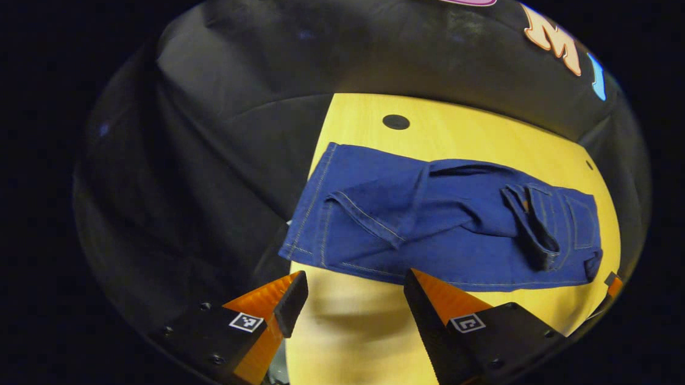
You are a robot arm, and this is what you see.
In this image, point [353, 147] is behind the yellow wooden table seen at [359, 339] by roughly 15.3 cm.
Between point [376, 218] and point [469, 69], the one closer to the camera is point [376, 218].
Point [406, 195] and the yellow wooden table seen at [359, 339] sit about 23.0 cm from each other.
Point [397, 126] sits 37.2 cm from the camera.
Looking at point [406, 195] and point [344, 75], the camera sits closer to point [406, 195].
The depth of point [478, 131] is 35.2 cm.
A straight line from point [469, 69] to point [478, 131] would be 18.3 cm long.
